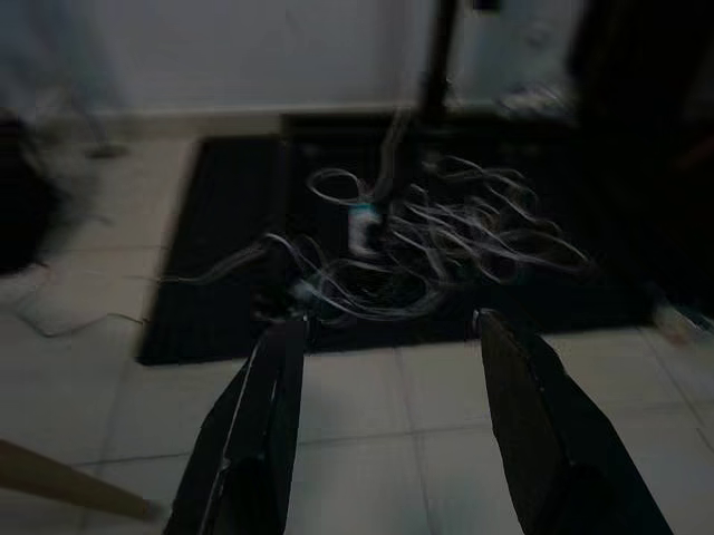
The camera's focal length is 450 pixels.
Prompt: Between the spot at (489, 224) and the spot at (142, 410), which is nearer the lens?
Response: the spot at (142, 410)

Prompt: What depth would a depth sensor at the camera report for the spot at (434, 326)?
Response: around 952mm

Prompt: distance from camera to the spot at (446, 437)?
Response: around 806mm

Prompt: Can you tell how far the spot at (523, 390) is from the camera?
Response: around 84mm

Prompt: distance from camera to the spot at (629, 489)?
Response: around 64mm

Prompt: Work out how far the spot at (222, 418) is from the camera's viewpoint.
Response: around 74mm

